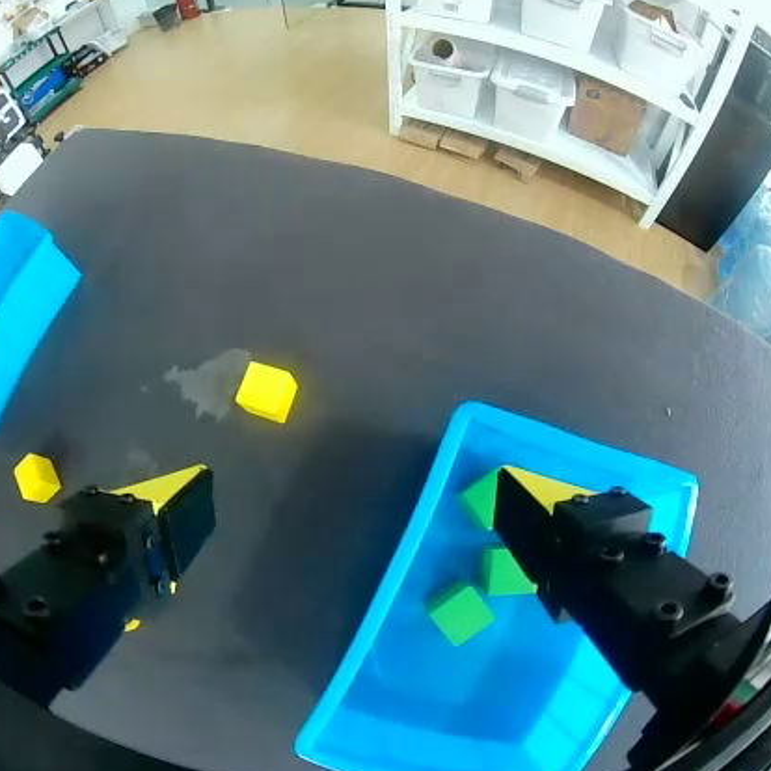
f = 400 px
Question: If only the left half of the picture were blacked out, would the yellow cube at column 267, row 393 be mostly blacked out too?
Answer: yes

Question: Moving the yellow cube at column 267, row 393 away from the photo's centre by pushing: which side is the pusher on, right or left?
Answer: right

